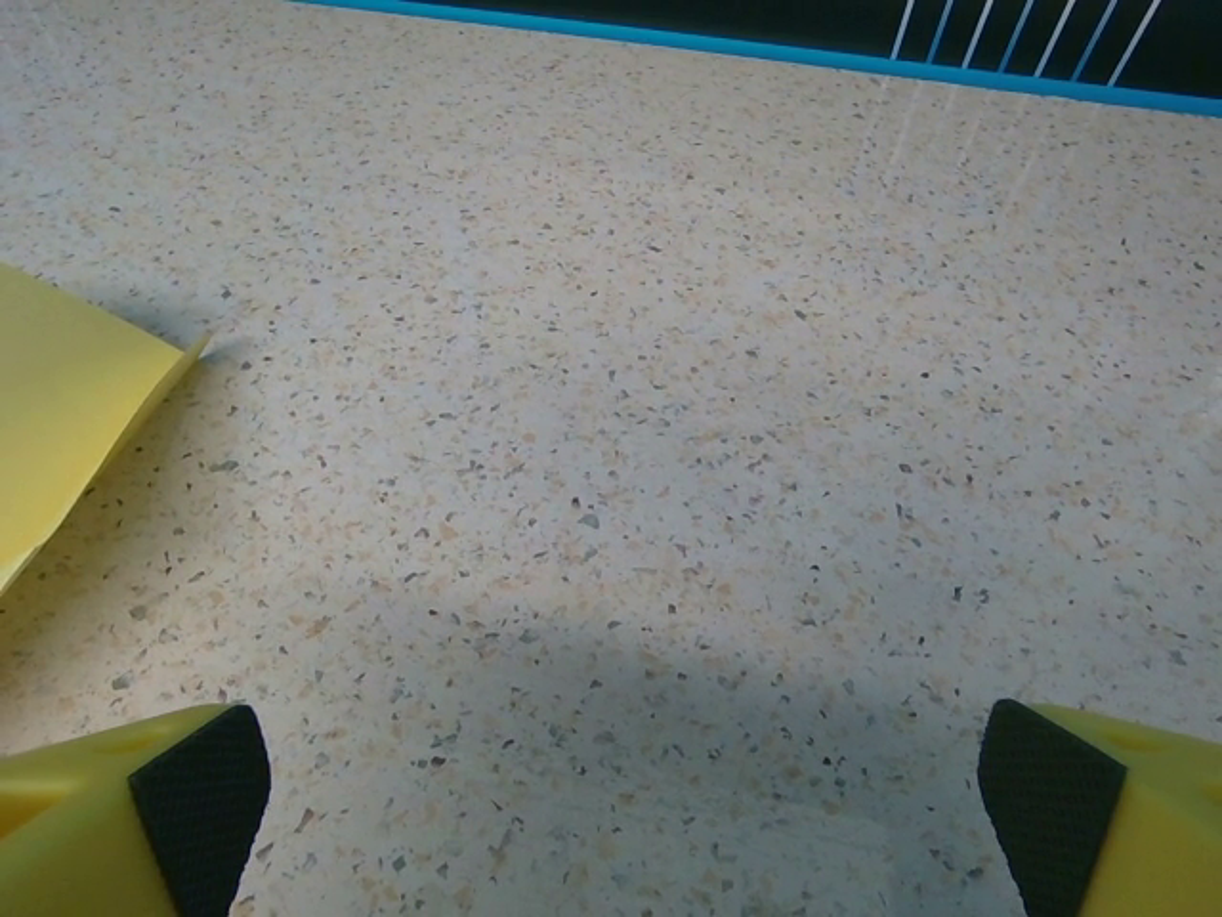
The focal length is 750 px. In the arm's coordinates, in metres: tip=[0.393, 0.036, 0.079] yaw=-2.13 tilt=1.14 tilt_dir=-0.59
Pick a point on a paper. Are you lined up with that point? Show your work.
Paper: pixel (83, 373)
Going straight down, the gripper lands at: (607, 862)
Offset right in the image: about -0.133 m
Offset up in the image: about 0.105 m
Image right, in the arm's axes = (cos(yaw), sin(yaw)) = (cos(-2.13), sin(-2.13)) = (-0.531, -0.848)
Image up, in the arm's axes = (-sin(yaw), cos(yaw)) = (0.848, -0.531)
Move = offset right * image right + offset up * image up = -0.133 * (-0.531, -0.848) + 0.105 * (0.848, -0.531) = (0.160, 0.057) m
New position = tip + move = (0.393, 0.036) + (0.160, 0.057) = (0.553, 0.093) m
Length of the move = sqrt(0.160^2 + 0.057^2) = 0.170 m
Lined up (within 0.02 m)? 0.170 >= 0.02, so no
